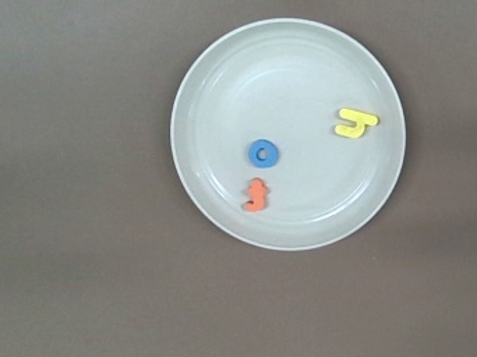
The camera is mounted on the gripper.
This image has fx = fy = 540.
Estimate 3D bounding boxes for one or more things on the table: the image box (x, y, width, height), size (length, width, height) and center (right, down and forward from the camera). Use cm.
- white plate: [170, 18, 236, 232], [19.4, 19.2, 2.0], [4.4, -3.3, 47.0] cm

